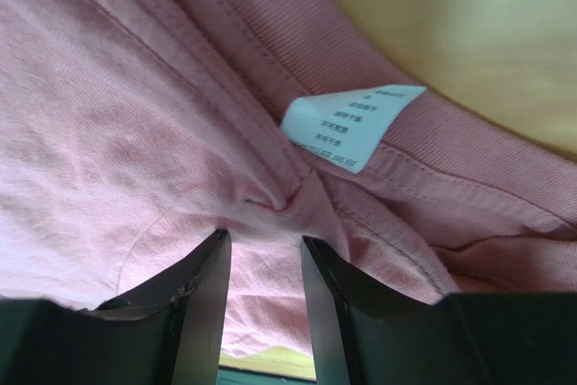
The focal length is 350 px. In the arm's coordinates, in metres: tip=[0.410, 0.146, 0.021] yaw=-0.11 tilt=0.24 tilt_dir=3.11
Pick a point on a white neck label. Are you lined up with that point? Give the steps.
White neck label: pixel (335, 124)
Spot straight below the gripper: (264, 233)
Gap right in the image ≈ 0.021 m
Gap up in the image ≈ 0.061 m
Image right, in the arm's axes = (cos(yaw), sin(yaw)) = (cos(-0.11), sin(-0.11)) = (0.994, -0.110)
Image up, in the arm's axes = (-sin(yaw), cos(yaw)) = (0.110, 0.994)
Move = gap right × image right + gap up × image up = 0.021 × (0.994, -0.110) + 0.061 × (0.110, 0.994) = (0.028, 0.058) m
New position = tip + move = (0.410, 0.146) + (0.028, 0.058) = (0.438, 0.204) m
Length of the move = √(0.028² + 0.058²) = 0.064 m
Lined up (within 0.02 m)? 0.064 ≥ 0.02, so no
